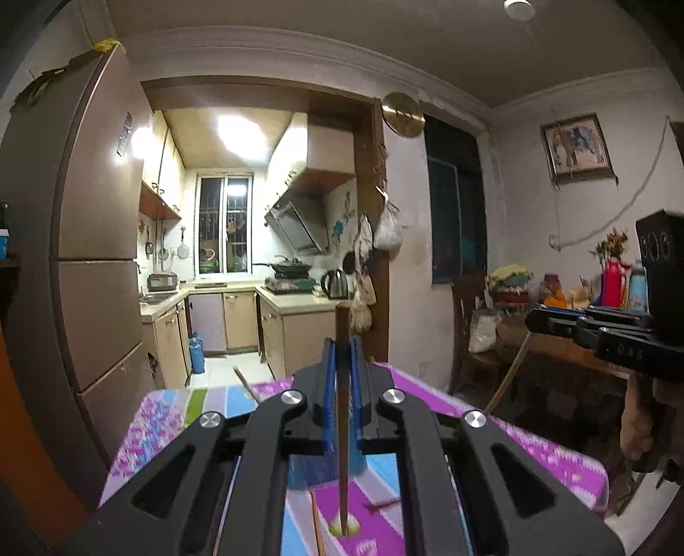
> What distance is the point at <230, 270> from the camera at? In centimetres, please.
Around 327.6 cm.
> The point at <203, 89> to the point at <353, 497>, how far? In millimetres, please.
Around 1783 mm.
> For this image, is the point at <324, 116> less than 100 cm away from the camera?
No.
